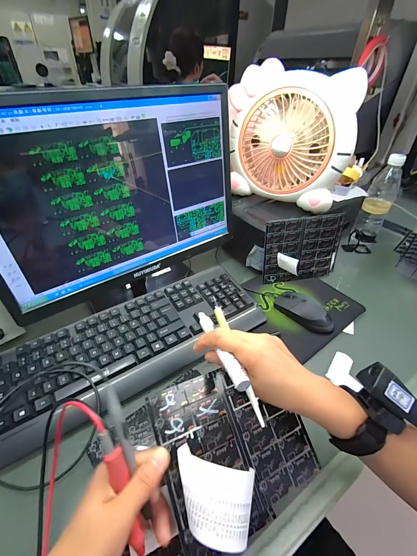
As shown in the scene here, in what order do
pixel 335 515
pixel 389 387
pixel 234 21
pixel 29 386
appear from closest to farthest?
pixel 389 387 → pixel 29 386 → pixel 335 515 → pixel 234 21

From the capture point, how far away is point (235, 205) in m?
0.602

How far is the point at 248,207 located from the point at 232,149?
5.37 inches

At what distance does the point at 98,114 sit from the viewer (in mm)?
354

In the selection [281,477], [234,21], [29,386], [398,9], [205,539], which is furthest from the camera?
[234,21]

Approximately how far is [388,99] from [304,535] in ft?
6.563

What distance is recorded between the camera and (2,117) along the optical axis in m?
0.302

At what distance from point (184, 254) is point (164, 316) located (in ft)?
0.478

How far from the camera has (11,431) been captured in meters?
0.320

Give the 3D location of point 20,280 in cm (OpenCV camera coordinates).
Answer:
(-27.7, 0.3, 37.9)

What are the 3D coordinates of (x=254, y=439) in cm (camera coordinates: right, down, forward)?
(5.0, 17.8, 28.4)

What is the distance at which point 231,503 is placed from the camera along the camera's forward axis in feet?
0.744

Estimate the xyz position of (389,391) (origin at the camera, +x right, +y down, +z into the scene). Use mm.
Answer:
(176, 110, 251)

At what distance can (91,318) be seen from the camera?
43.9 cm

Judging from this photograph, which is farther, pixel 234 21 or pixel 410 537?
pixel 234 21

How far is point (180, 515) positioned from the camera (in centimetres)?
23.5

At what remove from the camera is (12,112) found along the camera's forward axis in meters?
0.305

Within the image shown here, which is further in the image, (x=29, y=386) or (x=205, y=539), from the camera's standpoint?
(x=29, y=386)

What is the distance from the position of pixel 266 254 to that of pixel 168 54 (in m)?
1.349

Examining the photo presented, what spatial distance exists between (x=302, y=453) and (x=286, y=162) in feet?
1.682

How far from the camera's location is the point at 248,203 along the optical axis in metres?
0.619

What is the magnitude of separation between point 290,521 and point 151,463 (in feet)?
0.598

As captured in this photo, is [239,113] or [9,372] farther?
[239,113]
